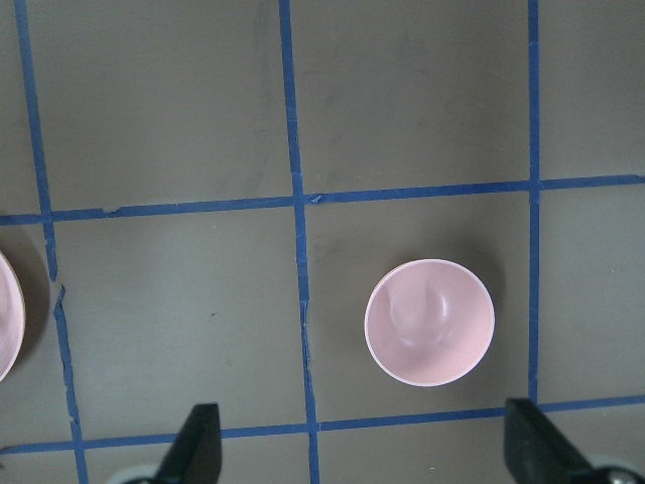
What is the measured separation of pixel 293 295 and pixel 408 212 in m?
0.141

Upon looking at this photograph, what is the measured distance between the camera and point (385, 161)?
1.482 ft

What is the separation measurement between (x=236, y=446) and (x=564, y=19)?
531mm

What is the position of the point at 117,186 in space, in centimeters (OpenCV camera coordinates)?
(-19.6, -5.5, 44.4)

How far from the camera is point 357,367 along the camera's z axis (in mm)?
481

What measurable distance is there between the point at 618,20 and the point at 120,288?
54.3 cm

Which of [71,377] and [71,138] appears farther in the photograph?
[71,377]

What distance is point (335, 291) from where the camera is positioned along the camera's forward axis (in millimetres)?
469

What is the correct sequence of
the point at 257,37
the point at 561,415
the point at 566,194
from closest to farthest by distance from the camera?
the point at 257,37 < the point at 566,194 < the point at 561,415

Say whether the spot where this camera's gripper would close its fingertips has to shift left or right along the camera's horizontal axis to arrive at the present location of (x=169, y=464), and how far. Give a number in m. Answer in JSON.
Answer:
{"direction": "left", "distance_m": 0.049}

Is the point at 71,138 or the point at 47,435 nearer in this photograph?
the point at 71,138

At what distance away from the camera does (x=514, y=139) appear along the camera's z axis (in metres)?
0.454

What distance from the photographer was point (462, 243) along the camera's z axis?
1.533 feet

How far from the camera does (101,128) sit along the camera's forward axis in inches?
17.16

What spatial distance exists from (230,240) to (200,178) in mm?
65

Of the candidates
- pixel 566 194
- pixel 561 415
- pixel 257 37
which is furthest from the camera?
pixel 561 415

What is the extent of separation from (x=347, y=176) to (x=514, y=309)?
0.219 m

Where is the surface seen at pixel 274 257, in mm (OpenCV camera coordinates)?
(-48, 14, 460)

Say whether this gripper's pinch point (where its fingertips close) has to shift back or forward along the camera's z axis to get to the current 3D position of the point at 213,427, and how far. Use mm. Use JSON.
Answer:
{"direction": "back", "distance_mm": 24}

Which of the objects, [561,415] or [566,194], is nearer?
[566,194]

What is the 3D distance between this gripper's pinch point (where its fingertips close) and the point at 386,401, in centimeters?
34.9

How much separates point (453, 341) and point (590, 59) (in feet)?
0.984

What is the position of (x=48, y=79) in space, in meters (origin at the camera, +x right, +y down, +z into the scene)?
(-0.252, -0.151, 0.428)

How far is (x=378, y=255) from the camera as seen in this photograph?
46.5cm

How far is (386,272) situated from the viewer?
1.537 ft

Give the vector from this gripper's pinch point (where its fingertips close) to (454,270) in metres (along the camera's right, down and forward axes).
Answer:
(0.107, -0.033, 0.267)

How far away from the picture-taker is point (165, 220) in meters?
0.450
